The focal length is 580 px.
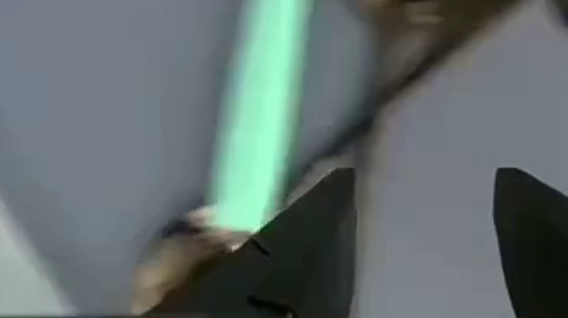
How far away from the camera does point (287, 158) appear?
0.627 ft

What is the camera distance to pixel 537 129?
0.18 metres

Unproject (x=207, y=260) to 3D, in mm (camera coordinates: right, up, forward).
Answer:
(-23, -32, 194)

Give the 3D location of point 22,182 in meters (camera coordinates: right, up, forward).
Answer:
(-0.083, -0.007, 0.204)

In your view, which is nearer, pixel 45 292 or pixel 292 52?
pixel 292 52

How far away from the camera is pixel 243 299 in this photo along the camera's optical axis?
0.06 m

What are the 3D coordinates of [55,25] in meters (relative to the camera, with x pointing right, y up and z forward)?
(-0.070, 0.042, 0.191)

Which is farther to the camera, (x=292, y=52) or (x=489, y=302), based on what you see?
(x=489, y=302)

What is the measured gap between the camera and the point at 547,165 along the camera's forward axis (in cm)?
18.4

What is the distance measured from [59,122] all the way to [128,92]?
24 millimetres

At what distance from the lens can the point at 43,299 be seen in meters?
0.21

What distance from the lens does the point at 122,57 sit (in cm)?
19.0

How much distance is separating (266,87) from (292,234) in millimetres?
105

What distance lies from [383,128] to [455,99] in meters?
0.03

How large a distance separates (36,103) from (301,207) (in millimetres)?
138

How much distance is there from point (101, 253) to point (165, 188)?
1.23 inches

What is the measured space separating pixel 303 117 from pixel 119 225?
0.231 feet

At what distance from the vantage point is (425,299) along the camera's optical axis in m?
0.20

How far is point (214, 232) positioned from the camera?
0.19m

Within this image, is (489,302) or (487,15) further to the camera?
(489,302)

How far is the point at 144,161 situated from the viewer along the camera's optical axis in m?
0.20
